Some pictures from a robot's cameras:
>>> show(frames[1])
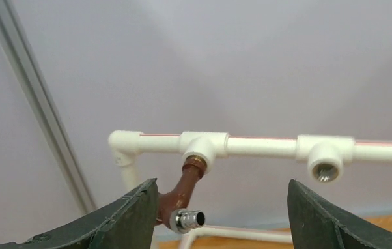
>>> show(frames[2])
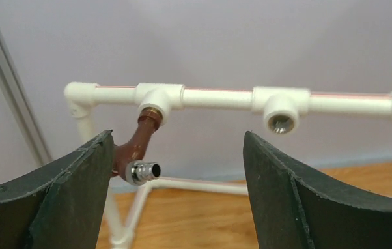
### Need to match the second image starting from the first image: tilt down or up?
Down.

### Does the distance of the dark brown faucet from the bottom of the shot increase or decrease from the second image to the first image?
Decrease.

